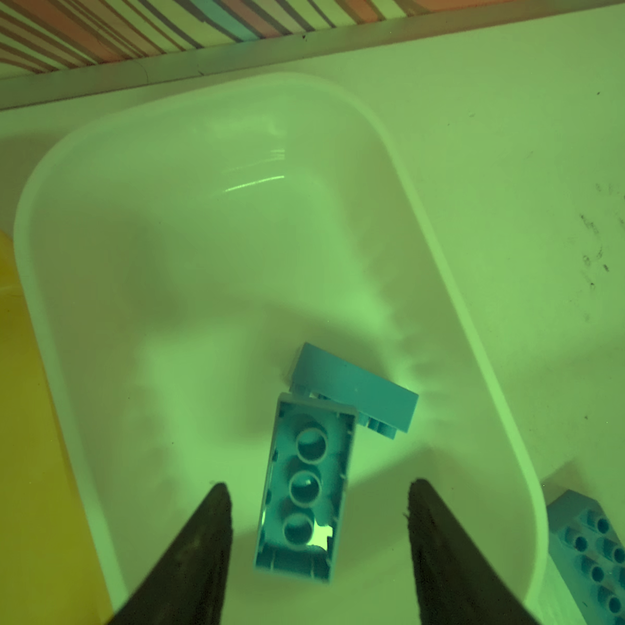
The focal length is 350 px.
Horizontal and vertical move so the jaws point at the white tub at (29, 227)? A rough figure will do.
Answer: left: 11 centimetres, then up: 5 centimetres
